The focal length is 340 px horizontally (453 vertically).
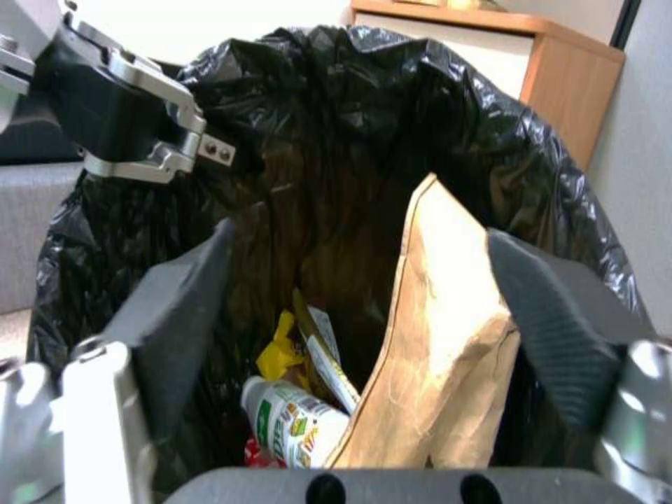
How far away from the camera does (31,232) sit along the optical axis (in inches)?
19.97

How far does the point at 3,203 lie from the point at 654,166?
102.3 centimetres

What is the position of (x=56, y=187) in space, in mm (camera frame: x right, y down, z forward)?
(-423, -73, 506)

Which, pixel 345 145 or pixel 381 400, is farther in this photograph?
pixel 345 145

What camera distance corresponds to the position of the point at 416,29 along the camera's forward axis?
0.551 metres

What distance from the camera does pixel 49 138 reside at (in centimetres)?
50.9

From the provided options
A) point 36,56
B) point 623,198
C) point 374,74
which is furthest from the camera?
point 623,198

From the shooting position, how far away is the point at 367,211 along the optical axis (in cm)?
25.7

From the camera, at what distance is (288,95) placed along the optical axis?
0.208 metres

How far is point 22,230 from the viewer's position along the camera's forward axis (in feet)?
1.638

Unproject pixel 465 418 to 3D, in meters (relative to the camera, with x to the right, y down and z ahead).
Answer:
(0.062, 0.061, 0.165)

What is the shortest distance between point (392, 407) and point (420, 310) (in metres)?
0.041

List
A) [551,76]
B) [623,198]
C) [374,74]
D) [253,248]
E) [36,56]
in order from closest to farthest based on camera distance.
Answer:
[36,56] → [374,74] → [253,248] → [551,76] → [623,198]

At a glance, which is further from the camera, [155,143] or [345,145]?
[345,145]

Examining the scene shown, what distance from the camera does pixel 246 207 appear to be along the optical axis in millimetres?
239

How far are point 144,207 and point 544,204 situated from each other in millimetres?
226

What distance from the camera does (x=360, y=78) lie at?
0.196 meters

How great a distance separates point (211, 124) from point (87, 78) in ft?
0.202

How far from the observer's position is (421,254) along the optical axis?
183 millimetres

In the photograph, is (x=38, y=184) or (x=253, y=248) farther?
(x=38, y=184)

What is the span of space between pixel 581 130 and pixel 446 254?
1.696 feet

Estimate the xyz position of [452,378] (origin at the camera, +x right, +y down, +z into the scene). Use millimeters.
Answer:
(52, 43, 153)
